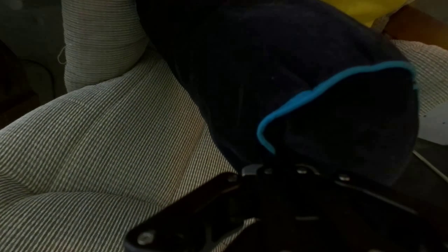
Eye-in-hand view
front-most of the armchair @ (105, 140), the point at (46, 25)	The armchair @ (105, 140).
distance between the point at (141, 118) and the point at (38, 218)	196mm.
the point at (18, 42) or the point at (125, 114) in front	The point at (125, 114).
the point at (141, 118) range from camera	430mm.
